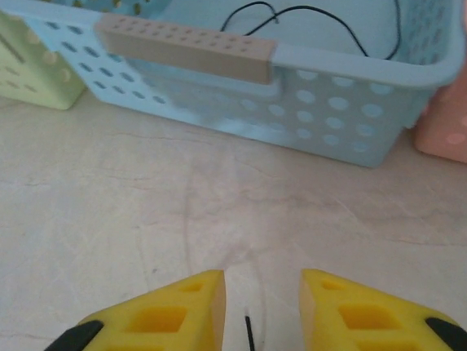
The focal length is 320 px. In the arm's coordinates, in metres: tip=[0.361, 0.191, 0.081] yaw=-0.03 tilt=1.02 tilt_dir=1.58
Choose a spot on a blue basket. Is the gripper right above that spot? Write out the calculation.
Blue basket: pixel (330, 102)
Going straight down, the gripper lands at: (271, 315)
Offset right in the image ≈ 0.030 m
Offset up in the image ≈ 0.076 m
Image right, in the arm's axes = (cos(yaw), sin(yaw)) = (cos(-0.03), sin(-0.03)) = (1.000, -0.030)
Image up, in the arm's axes = (-sin(yaw), cos(yaw)) = (0.030, 1.000)
Move = offset right × image right + offset up × image up = 0.030 × (1.000, -0.030) + 0.076 × (0.030, 1.000) = (0.032, 0.075) m
New position = tip + move = (0.361, 0.191) + (0.032, 0.075) = (0.393, 0.266) m
Length of the move = √(0.032² + 0.075²) = 0.082 m
Lined up (within 0.02 m)? 0.082 ≥ 0.02, so no
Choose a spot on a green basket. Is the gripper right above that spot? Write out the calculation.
Green basket: pixel (37, 76)
Going straight down, the gripper lands at: (271, 315)
Offset right in the image ≈ -0.138 m
Offset up in the image ≈ 0.129 m
Image right, in the arm's axes = (cos(yaw), sin(yaw)) = (cos(-0.03), sin(-0.03)) = (1.000, -0.030)
Image up, in the arm's axes = (-sin(yaw), cos(yaw)) = (0.030, 1.000)
Move = offset right × image right + offset up × image up = -0.138 × (1.000, -0.030) + 0.129 × (0.030, 1.000) = (-0.134, 0.133) m
New position = tip + move = (0.361, 0.191) + (-0.134, 0.133) = (0.227, 0.324) m
Length of the move = √((-0.134)² + 0.133²) = 0.189 m
Lined up (within 0.02 m)? 0.189 ≥ 0.02, so no
